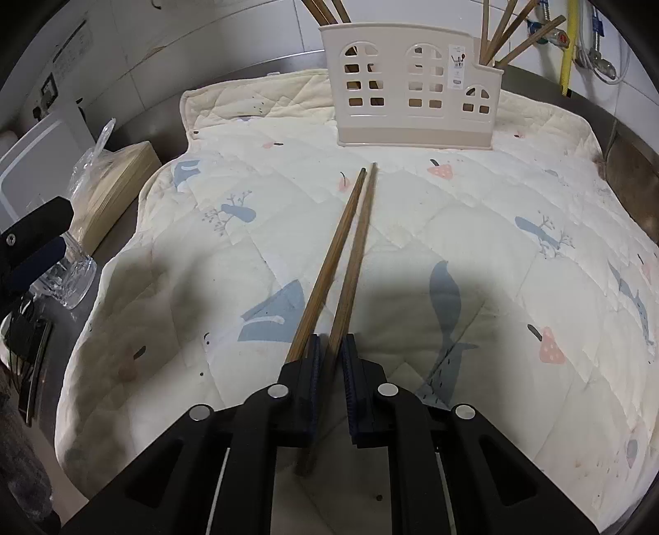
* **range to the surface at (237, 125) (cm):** 31.4
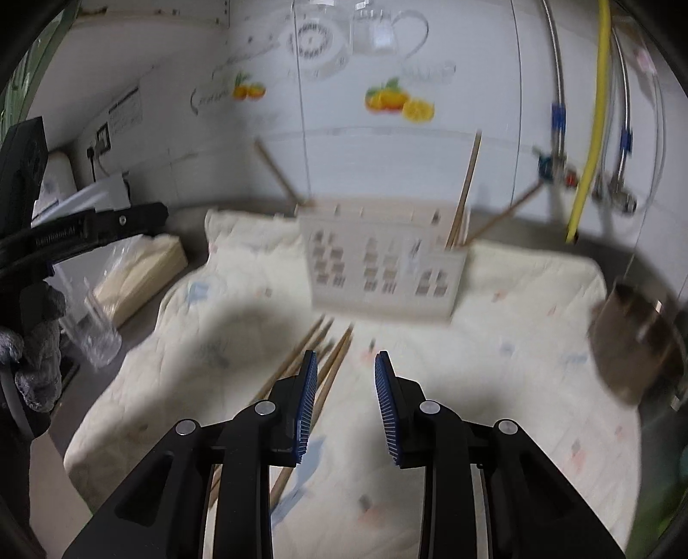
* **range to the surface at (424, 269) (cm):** 28.1
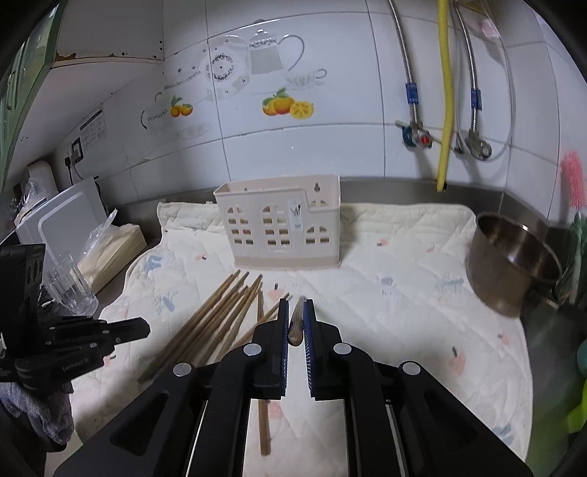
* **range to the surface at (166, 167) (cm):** 47.8
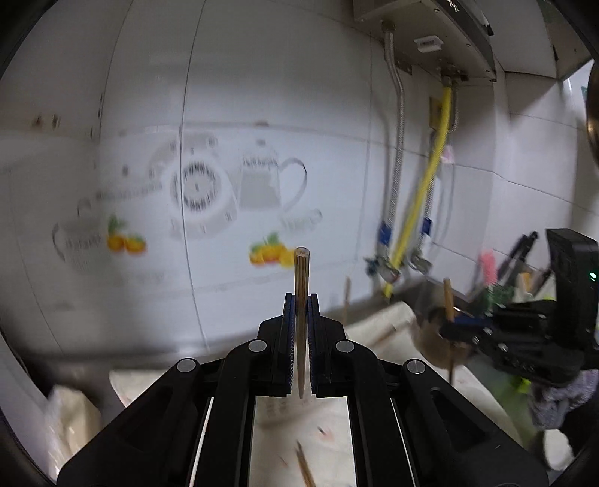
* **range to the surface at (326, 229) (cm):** 41.7
